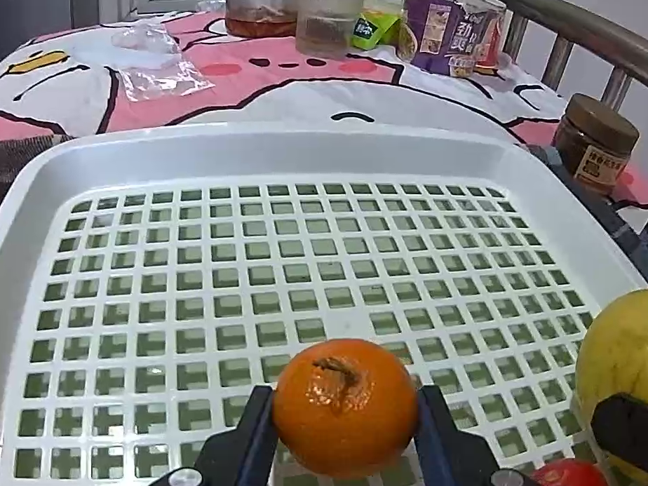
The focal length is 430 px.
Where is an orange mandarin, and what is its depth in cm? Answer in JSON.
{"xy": [346, 405], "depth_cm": 9.9}
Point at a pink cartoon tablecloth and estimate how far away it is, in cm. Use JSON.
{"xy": [280, 83], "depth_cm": 37.6}
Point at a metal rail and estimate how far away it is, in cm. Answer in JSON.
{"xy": [631, 41], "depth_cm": 40.4}
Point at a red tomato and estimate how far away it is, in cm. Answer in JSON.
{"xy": [572, 480], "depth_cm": 10.9}
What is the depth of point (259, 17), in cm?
47.1
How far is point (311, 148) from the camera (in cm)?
23.3
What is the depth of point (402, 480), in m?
0.129
